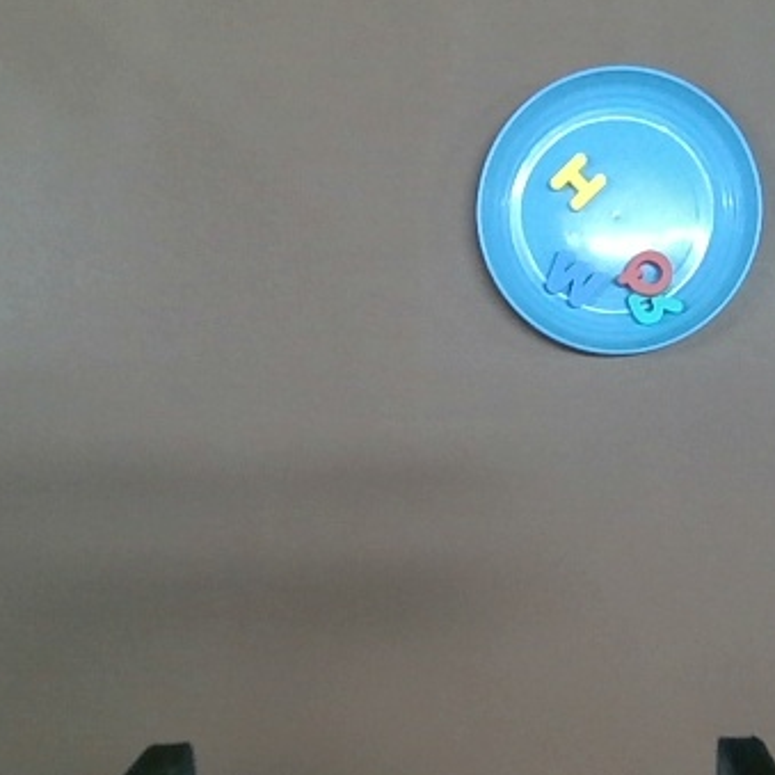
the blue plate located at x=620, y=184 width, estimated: 19.5 cm
